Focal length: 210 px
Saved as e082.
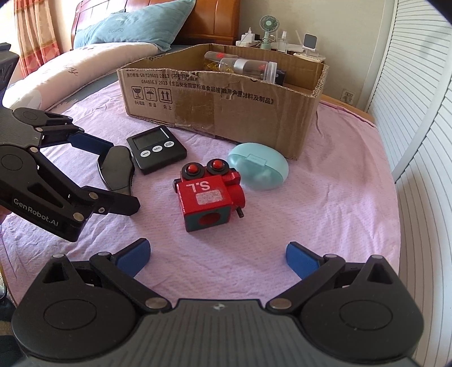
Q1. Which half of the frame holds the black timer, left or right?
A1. Left.

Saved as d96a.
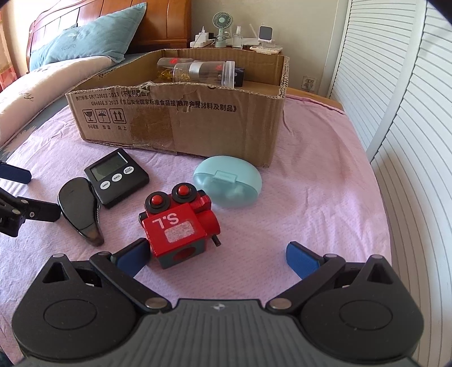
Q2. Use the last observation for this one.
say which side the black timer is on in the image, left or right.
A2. Left.

